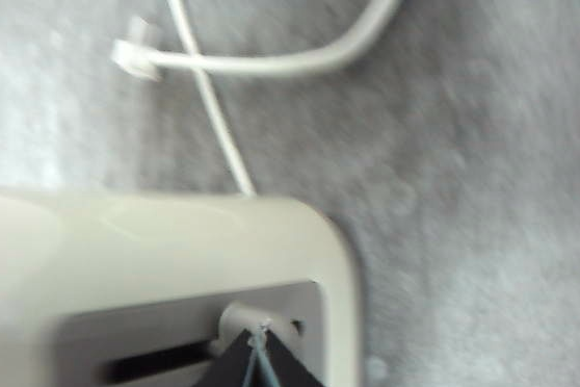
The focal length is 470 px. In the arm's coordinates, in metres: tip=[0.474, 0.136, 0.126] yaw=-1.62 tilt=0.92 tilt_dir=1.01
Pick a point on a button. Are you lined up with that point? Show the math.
Button: pixel (234, 314)
Going straight down, the gripper lands at: (442, 315)
Gap right in the image ~ -0.021 m
Gap up in the image ~ 0.004 m
Image right, in the arm's axes = (cos(yaw), sin(yaw)) = (cos(-1.62), sin(-1.62)) = (-0.049, -0.999)
Image up, in the arm's axes = (-sin(yaw), cos(yaw)) = (0.999, -0.049)
Move = gap right * image right + gap up * image up = -0.021 * (-0.049, -0.999) + 0.004 * (0.999, -0.049) = (0.005, 0.021) m
Target = tip + move = (0.474, 0.136) + (0.005, 0.021) = (0.479, 0.157) m
Distance to move = sqrt(0.005**2 + 0.021**2) = 0.022 m
Lined up (within 0.02 m)? 0.022 >= 0.02, so no
